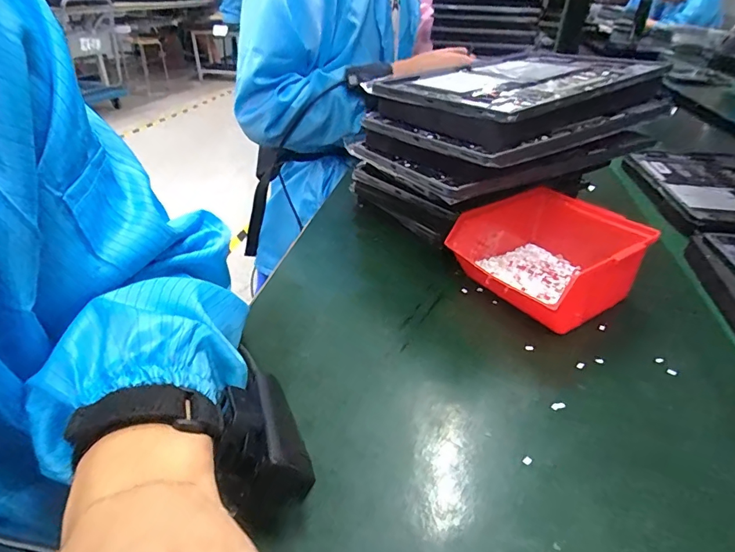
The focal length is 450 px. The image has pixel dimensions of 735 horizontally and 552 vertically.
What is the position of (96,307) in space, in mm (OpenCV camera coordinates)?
(-147, 17, 245)

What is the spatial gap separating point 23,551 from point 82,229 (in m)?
0.15

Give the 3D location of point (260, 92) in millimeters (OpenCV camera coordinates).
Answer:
(-158, -272, 668)

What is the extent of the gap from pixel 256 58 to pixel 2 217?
0.53 m

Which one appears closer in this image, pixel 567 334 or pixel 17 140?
pixel 17 140

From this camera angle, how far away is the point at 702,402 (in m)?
0.30

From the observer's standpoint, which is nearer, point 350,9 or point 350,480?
point 350,480

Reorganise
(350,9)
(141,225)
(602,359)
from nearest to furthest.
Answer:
(141,225) → (602,359) → (350,9)

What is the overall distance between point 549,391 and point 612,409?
0.04 meters

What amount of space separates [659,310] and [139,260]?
16.11 inches

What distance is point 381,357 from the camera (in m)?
0.34

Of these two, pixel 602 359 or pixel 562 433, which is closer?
pixel 562 433

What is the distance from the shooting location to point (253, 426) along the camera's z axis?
218mm

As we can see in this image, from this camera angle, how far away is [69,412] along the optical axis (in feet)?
0.78

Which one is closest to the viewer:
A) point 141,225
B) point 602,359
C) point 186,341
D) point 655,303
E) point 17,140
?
point 17,140

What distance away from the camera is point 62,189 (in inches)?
8.86

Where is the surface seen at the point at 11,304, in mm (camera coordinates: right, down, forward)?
(-172, 14, 218)

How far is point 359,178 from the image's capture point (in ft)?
1.69

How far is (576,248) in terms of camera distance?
0.44 m

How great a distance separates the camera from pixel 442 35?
1111mm

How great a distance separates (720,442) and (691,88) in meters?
1.76

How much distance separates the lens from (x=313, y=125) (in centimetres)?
72.2

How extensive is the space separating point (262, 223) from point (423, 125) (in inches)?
20.92
